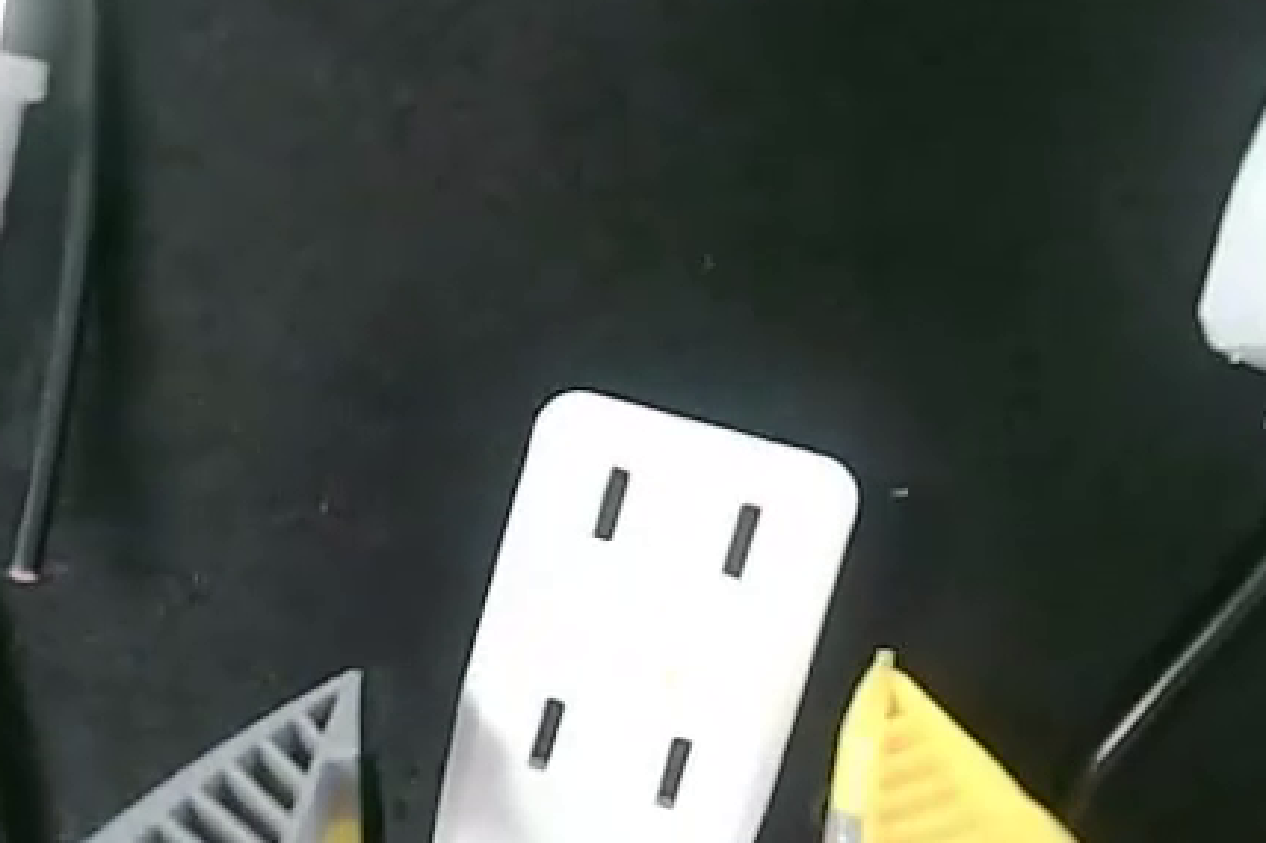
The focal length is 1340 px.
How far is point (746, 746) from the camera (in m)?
0.119
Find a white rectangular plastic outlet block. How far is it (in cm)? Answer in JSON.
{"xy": [637, 678], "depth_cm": 11.9}
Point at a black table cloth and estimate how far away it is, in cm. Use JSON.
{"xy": [427, 110], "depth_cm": 14.0}
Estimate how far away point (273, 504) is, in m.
0.141
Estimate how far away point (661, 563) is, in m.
0.118
